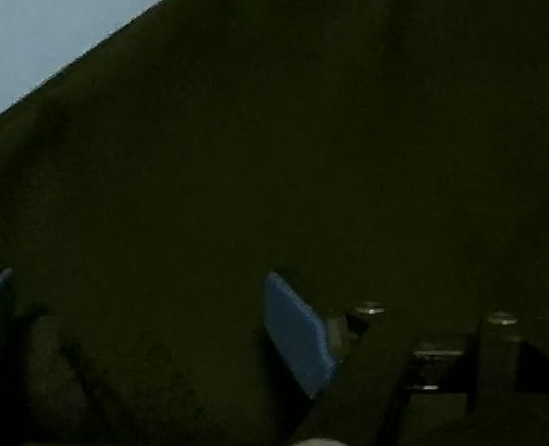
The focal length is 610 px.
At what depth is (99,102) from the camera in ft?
0.679

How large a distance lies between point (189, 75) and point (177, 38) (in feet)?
0.056

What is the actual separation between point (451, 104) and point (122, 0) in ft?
0.507

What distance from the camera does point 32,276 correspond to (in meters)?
0.179

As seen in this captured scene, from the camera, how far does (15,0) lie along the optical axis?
22.0cm

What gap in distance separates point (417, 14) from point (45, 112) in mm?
180

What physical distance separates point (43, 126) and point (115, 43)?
4.8cm

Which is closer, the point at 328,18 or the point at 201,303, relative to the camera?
the point at 201,303

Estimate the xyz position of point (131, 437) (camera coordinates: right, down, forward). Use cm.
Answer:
(-3.9, 6.4, 16.6)

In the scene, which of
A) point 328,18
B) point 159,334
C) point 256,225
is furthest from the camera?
point 328,18

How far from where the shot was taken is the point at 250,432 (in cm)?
17.8

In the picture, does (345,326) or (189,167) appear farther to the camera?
(189,167)

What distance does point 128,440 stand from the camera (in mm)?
165

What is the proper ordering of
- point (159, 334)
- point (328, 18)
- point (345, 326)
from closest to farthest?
point (345, 326)
point (159, 334)
point (328, 18)

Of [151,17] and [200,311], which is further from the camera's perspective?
[151,17]

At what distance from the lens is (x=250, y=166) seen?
8.71 inches

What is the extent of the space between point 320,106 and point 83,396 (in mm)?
143

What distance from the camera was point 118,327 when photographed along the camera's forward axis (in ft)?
0.602

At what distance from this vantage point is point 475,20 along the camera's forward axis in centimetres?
28.7

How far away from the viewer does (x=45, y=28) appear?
0.725ft

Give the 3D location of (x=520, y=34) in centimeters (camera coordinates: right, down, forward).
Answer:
(13.4, -9.2, 29.1)

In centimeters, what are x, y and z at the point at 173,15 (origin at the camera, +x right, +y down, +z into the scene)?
(-3.9, -8.3, 23.0)

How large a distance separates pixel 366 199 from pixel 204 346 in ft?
0.284
